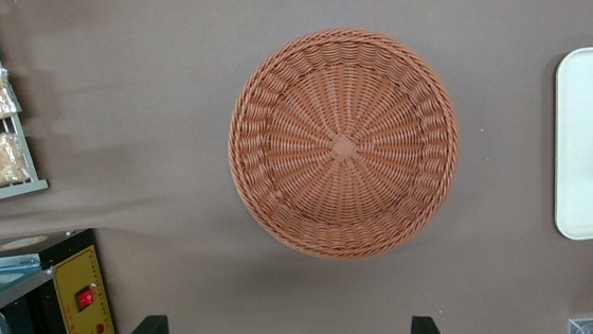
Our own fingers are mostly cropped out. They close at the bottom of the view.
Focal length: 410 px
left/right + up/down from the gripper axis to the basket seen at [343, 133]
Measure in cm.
Move the gripper 4.2 centimeters right and 6.4 centimeters up.
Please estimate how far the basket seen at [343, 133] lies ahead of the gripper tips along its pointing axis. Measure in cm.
About 41.4 centimeters along the axis.
